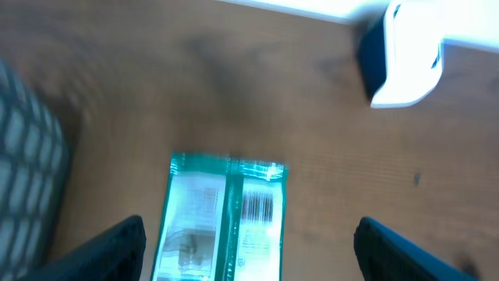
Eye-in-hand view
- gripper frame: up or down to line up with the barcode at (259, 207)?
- You'd move down.
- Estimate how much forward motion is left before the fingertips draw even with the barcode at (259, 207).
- Still 154 mm.
